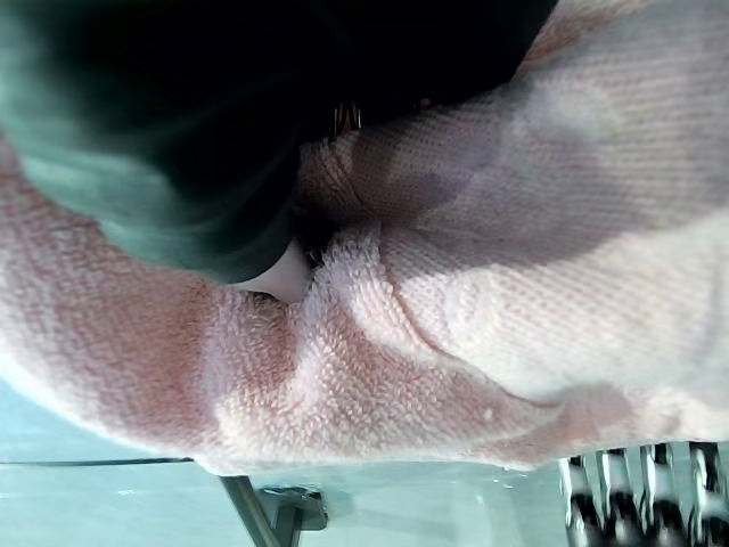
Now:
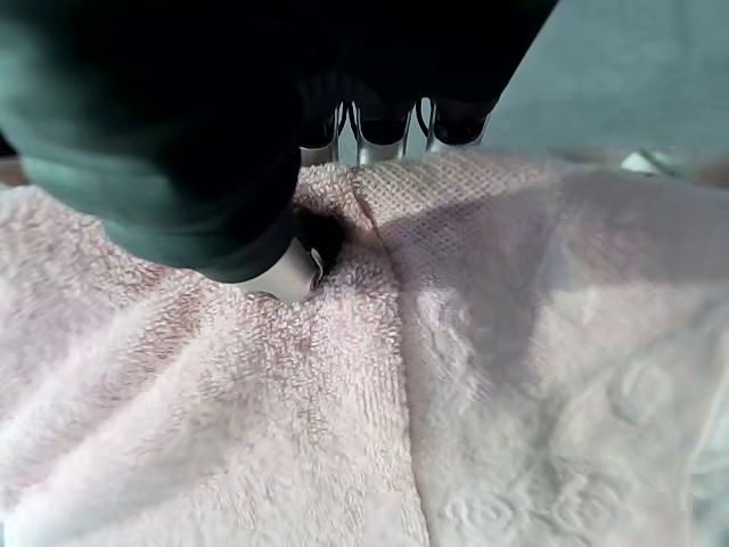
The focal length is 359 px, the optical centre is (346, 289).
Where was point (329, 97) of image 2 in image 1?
on the gripper
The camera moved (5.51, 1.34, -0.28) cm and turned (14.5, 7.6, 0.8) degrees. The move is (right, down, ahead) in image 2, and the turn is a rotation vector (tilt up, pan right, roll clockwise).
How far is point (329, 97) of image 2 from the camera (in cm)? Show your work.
In image 1: it moves with the camera, so can't triangulate
Estimated depth ~ 7.3 cm
